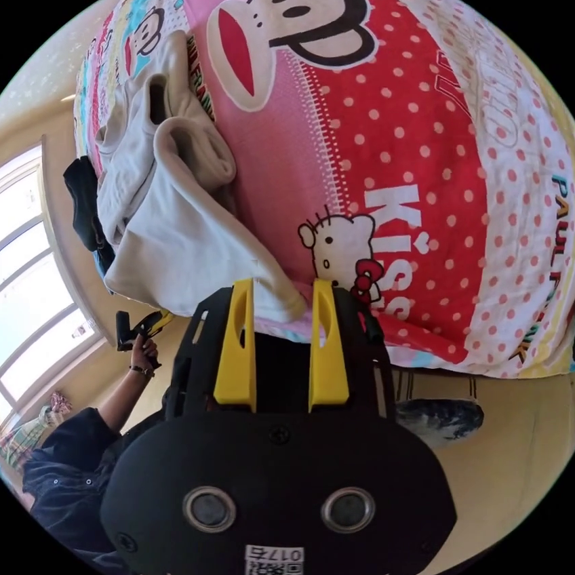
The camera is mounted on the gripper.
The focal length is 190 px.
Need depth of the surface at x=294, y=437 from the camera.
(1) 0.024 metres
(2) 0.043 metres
2
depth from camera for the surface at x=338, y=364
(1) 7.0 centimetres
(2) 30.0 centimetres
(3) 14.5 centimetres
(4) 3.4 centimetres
1
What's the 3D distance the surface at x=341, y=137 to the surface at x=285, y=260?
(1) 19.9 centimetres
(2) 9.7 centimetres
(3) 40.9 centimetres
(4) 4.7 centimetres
2
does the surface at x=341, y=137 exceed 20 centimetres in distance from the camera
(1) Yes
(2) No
2
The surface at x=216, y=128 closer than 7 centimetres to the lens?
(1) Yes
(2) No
2
